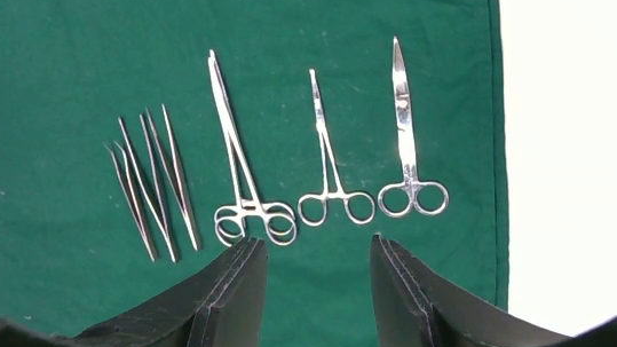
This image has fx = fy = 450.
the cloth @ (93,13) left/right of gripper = Left
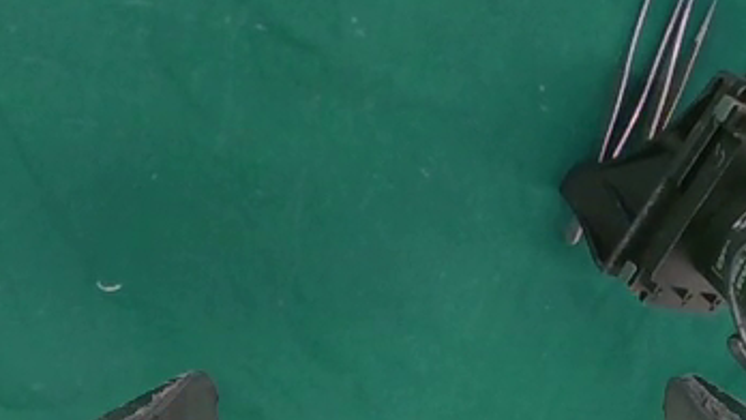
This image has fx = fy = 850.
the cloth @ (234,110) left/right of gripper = Left
